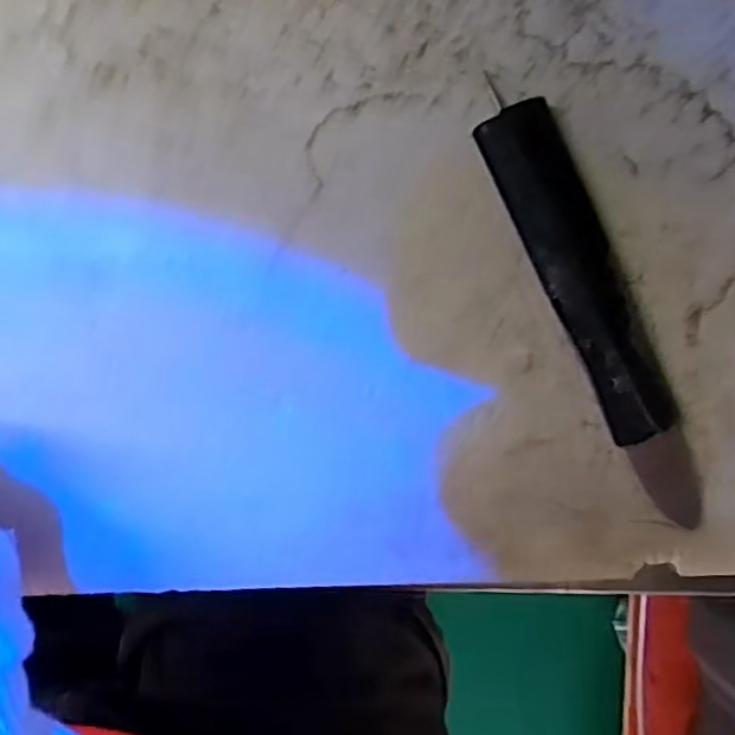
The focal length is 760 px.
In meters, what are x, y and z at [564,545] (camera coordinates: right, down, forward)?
(0.076, 0.069, 0.295)

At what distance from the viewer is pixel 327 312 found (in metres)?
0.28

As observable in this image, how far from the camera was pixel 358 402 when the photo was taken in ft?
0.94

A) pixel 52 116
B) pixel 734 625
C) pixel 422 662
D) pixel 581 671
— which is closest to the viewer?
pixel 52 116

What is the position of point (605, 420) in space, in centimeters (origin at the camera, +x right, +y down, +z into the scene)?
(9.0, 2.0, 29.0)

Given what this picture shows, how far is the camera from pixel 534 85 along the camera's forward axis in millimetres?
287

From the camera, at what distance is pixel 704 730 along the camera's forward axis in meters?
0.91

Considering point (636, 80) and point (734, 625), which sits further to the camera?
point (734, 625)

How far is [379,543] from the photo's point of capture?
0.29m

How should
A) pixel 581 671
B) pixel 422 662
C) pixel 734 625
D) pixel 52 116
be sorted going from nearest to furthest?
pixel 52 116, pixel 422 662, pixel 734 625, pixel 581 671

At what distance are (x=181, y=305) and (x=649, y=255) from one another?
0.581 feet

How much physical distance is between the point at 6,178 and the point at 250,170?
0.09m

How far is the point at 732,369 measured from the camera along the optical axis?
0.964 ft

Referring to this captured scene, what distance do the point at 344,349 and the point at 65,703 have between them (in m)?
0.27

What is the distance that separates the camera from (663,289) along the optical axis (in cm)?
29.1

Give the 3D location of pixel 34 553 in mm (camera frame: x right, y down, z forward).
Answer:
(-122, 68, 280)

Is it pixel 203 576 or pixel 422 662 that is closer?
pixel 203 576

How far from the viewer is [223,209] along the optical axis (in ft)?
0.92

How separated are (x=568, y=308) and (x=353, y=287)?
79mm

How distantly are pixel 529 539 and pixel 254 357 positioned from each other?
0.12 m

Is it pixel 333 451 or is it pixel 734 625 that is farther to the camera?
pixel 734 625

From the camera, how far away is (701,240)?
292 millimetres

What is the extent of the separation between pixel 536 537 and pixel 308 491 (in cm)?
8.9
